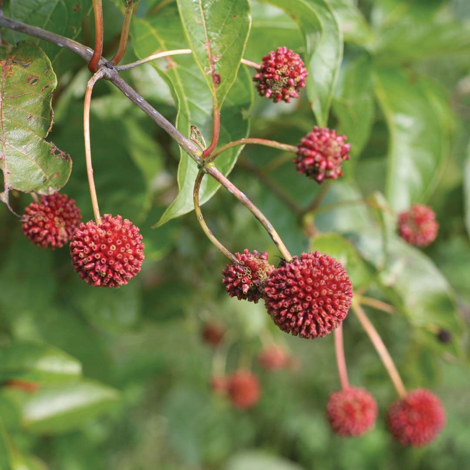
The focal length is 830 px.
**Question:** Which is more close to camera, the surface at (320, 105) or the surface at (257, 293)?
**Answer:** the surface at (257, 293)

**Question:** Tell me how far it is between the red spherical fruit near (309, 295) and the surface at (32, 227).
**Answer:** 71 millimeters

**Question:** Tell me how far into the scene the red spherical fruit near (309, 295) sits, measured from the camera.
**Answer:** 185 millimeters

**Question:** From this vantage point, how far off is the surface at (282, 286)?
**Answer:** 185 millimeters

